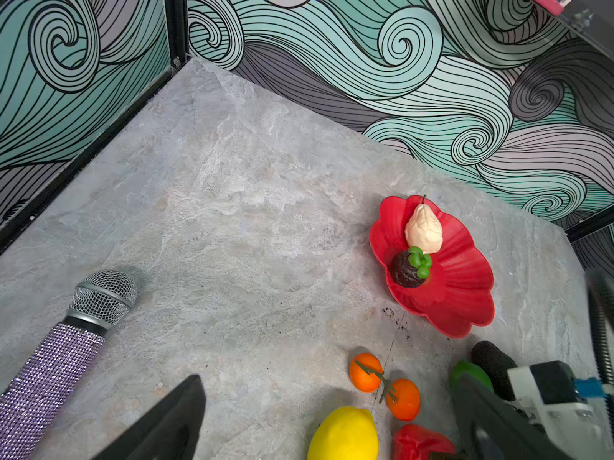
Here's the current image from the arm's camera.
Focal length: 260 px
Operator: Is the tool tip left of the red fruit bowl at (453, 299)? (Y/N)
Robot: Y
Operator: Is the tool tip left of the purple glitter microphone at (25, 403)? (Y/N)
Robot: N
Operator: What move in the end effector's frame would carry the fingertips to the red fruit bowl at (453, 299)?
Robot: Right 230mm; down 216mm; forward 305mm
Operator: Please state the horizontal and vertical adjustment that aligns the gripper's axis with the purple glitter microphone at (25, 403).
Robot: Left 235mm; down 111mm
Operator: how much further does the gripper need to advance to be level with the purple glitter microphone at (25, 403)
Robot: About 66mm
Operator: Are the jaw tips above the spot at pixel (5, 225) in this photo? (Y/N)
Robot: N
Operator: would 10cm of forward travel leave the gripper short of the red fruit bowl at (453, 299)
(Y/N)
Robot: Y
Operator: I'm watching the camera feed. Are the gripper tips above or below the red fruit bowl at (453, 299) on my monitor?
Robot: Below
